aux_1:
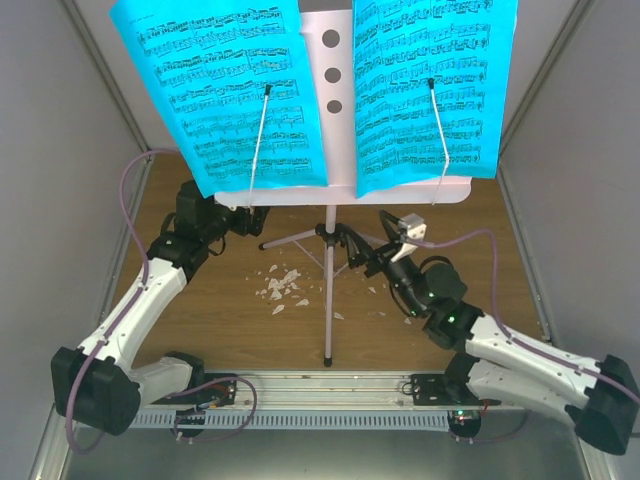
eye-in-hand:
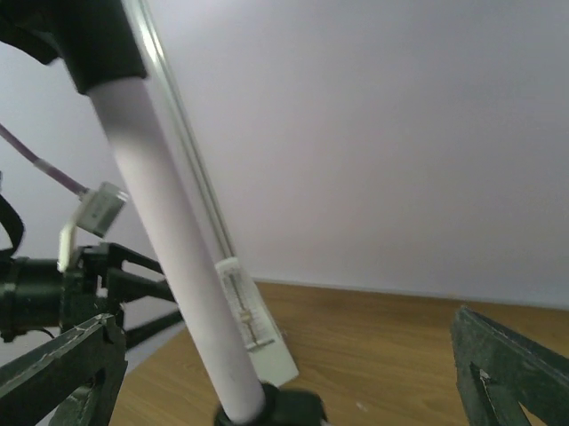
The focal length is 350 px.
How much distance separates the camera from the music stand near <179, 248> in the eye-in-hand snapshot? approx. 13.1 cm
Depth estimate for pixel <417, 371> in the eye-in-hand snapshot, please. approx. 47.9 cm
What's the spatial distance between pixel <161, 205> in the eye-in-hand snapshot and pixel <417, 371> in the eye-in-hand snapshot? approx. 47.4 cm
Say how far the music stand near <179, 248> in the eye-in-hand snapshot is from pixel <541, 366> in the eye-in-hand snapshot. approx. 11.2 cm
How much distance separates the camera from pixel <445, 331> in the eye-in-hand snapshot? approx. 53.4 cm
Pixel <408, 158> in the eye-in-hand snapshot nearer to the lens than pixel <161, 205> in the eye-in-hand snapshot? nope
